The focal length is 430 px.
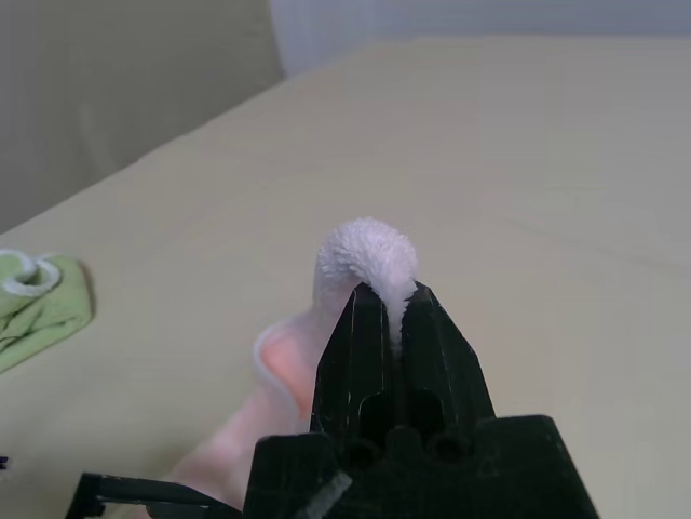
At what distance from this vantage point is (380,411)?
0.08 meters

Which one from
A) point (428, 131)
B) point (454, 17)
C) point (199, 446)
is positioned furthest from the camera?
point (454, 17)

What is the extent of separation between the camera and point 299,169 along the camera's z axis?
1.924 ft

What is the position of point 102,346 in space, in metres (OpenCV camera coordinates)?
(-0.208, 0.076, 0.370)

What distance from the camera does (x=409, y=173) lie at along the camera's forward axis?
557mm

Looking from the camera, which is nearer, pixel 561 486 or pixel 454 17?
pixel 561 486

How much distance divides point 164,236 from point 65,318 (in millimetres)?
140

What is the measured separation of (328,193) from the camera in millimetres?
536

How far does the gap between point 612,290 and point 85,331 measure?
476 mm

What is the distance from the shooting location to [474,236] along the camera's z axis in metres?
0.45

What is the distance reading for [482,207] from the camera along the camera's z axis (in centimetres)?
48.9

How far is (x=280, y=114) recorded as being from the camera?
2.440 feet

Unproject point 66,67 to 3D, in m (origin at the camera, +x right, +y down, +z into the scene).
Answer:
(-0.523, -0.367, 0.806)

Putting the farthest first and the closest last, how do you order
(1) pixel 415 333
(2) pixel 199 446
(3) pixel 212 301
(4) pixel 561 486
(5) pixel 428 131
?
(5) pixel 428 131 → (3) pixel 212 301 → (2) pixel 199 446 → (1) pixel 415 333 → (4) pixel 561 486

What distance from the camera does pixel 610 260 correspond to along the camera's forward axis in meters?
0.40

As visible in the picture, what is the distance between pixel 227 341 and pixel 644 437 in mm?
313

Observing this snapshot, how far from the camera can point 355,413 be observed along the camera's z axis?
76 mm

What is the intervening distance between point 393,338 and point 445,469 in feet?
0.14

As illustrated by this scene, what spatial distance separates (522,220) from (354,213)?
0.608ft

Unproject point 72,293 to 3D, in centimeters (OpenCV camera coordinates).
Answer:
(-26.0, 3.3, 41.1)

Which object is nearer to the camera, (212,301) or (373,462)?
(373,462)

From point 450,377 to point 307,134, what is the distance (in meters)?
0.63

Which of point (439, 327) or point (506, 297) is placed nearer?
point (439, 327)
